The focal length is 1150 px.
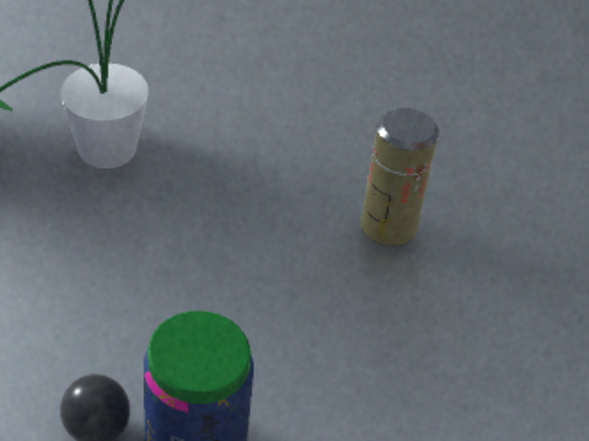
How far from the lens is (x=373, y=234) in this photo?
1.105 m

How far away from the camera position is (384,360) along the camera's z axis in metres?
1.023

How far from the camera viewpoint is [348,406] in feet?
3.241

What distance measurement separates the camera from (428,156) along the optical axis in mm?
1032

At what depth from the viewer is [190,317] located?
2.859 feet

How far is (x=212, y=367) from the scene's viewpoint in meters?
0.843

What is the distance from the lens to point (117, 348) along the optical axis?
3.297ft

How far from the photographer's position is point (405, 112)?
104.2 centimetres
